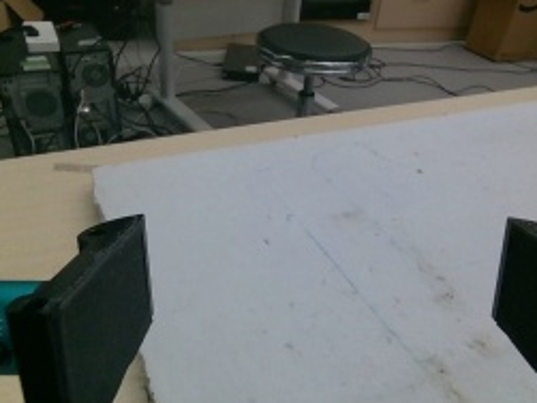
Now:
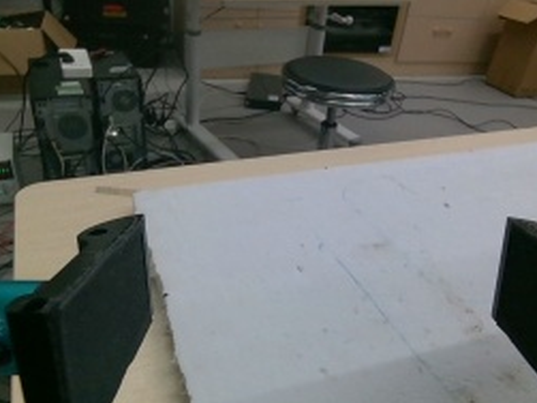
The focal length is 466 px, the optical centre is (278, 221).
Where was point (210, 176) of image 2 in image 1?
[174, 149]
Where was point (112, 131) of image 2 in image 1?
[84, 108]
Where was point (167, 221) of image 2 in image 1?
[129, 197]
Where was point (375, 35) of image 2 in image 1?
[354, 1]
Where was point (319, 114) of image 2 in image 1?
[297, 84]
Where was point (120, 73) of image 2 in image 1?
[90, 47]
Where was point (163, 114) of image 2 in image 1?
[137, 89]
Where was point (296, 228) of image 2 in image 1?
[263, 199]
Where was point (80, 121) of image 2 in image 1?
[49, 97]
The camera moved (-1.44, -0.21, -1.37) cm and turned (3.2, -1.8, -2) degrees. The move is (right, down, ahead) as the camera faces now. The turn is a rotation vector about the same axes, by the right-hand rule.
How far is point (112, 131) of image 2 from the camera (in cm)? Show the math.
Match in image 1: (84, 108)
Lens distortion: small
Without the rotation = (84, 108) rotated by (-3.2, 1.8, 2) degrees = (107, 130)
Parallax in x = 107 - 112 = -5 px, too small to triangulate
Depth by eye: about 156.5 cm
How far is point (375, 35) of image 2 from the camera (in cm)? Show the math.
Match in image 1: (354, 1)
Lens distortion: small
Without the rotation = (354, 1) rotated by (-3.2, 1.8, 2) degrees = (374, 34)
Parallax in x = 374 - 375 = -1 px, too small to triangulate
Depth by eye: about 280.0 cm
